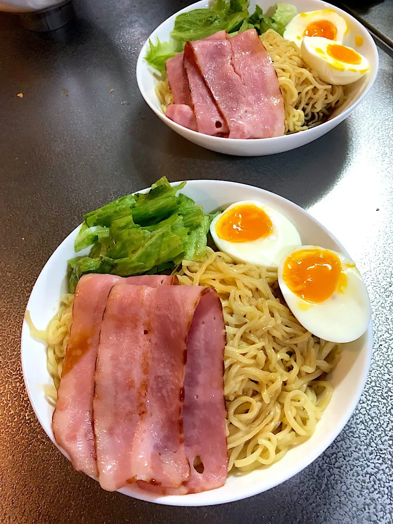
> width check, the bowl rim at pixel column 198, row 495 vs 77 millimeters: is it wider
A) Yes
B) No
A
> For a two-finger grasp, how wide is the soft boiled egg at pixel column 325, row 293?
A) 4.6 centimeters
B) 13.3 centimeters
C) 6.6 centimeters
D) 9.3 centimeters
A
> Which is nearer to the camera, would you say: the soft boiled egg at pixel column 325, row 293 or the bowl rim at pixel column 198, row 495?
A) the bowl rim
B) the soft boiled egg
A
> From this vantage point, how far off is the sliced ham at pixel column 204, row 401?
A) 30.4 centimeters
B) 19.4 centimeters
A
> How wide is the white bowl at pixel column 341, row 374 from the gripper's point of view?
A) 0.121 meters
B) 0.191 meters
B
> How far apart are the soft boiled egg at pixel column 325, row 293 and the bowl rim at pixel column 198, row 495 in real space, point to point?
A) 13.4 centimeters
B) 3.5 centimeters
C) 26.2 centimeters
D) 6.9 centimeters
A
